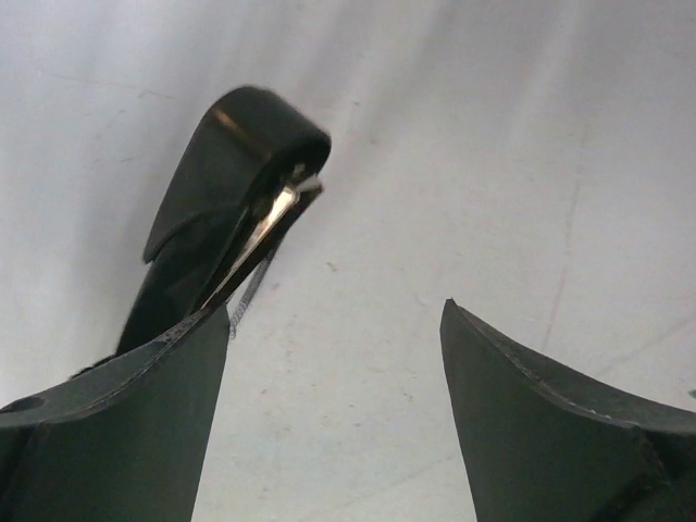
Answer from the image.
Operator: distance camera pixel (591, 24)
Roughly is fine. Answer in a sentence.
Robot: In camera coordinates, pixel (591, 24) has a depth of 24 cm.
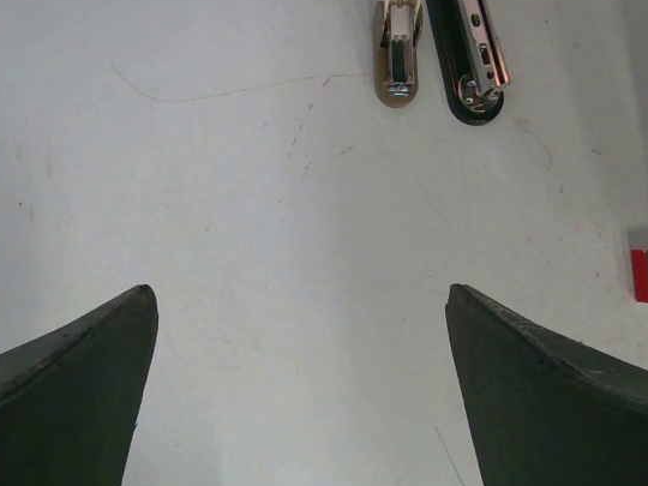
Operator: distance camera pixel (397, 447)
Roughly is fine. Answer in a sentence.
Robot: In camera coordinates, pixel (397, 447) has a depth of 34 cm.
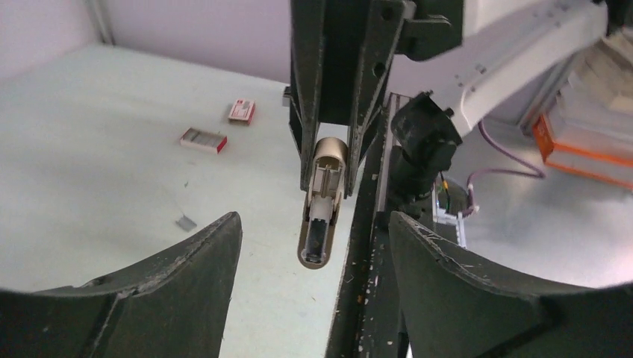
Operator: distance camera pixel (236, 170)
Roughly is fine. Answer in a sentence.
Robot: In camera coordinates, pixel (236, 170) has a depth of 51 cm.
